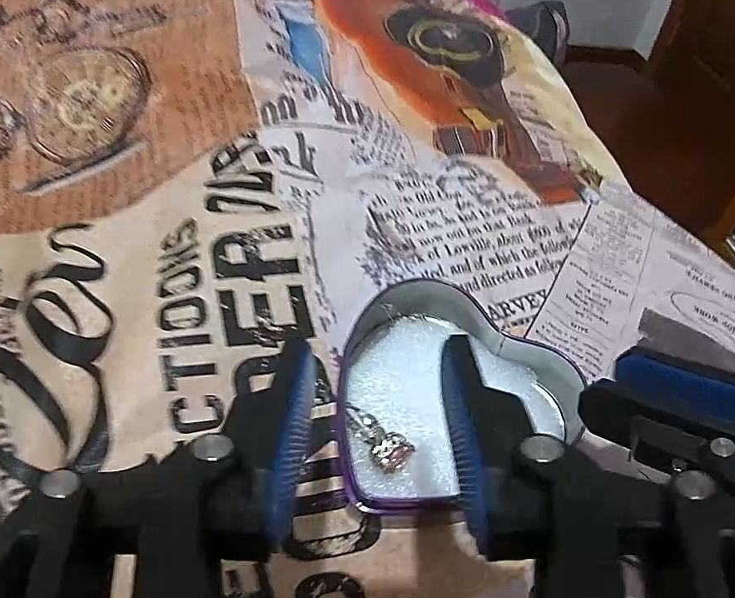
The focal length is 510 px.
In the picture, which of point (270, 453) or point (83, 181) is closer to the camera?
point (270, 453)

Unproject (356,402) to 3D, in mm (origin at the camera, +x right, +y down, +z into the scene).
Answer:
(-4, 38, 186)

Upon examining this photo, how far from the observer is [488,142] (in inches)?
19.40

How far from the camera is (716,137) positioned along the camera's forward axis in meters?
1.546

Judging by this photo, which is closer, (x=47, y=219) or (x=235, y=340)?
(x=235, y=340)

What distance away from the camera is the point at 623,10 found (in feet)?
5.331

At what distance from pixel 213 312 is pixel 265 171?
0.377 ft

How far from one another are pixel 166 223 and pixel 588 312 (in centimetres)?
23.1

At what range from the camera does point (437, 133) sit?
490 millimetres

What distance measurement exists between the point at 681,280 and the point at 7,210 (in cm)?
49.3

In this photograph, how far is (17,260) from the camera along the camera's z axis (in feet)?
0.992

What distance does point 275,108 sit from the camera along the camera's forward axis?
1.245 feet

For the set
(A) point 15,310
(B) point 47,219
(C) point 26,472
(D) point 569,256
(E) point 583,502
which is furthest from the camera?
(B) point 47,219

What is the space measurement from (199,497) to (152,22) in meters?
0.492

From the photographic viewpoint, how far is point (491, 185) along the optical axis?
30.5 cm

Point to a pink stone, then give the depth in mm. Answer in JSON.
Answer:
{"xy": [389, 445], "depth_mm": 174}

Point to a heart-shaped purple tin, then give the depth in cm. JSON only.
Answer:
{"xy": [544, 366], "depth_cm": 20.1}

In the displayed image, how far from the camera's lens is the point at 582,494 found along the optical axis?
0.069m

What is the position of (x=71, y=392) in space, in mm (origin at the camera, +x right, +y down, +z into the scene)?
(-136, 48, 207)
